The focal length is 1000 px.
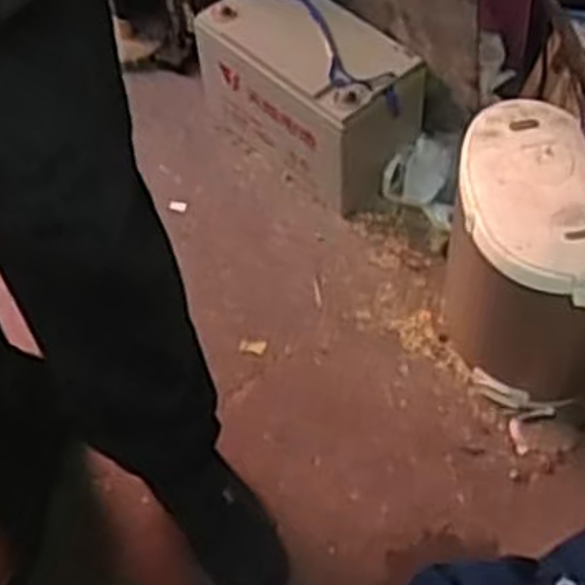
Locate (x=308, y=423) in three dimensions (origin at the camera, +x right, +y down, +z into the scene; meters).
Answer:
(0.022, 0.179, 1.395)

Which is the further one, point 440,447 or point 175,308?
point 440,447

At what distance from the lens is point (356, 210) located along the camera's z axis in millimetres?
1599

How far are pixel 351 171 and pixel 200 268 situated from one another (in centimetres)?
28.1

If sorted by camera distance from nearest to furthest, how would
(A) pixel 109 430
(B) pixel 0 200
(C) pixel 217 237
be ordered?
1. (B) pixel 0 200
2. (A) pixel 109 430
3. (C) pixel 217 237

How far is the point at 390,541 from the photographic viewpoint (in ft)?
4.22

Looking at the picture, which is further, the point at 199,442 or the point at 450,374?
the point at 450,374

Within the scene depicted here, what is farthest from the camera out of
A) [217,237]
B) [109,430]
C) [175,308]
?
[217,237]

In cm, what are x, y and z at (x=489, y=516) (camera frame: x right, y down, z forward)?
(25.2, 28.3, 130.3)

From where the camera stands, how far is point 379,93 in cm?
144.7

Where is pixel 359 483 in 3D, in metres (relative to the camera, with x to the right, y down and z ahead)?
(0.088, 0.249, 1.341)

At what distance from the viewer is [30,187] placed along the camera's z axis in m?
0.76

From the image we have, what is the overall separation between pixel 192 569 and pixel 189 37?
36.92 inches

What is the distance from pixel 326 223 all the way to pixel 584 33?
548 millimetres

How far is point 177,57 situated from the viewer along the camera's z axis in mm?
1821

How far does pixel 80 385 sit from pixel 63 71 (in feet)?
1.51

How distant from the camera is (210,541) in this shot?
124.7 centimetres

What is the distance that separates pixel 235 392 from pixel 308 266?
24.2cm

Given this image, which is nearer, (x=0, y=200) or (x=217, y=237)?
(x=0, y=200)

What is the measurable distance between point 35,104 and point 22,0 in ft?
0.28

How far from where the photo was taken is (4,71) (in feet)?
2.04

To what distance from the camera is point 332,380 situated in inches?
56.31

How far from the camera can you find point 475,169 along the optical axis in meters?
1.21
